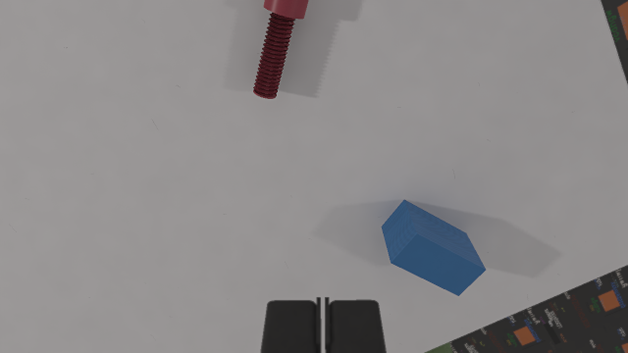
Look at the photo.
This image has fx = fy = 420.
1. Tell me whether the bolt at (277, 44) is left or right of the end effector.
Left.
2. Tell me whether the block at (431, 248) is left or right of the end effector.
Right.
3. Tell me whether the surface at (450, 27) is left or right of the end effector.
Right.
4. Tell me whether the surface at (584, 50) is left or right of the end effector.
Right.
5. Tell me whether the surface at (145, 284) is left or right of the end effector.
Left.
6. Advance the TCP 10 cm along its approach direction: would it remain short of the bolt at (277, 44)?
Yes.
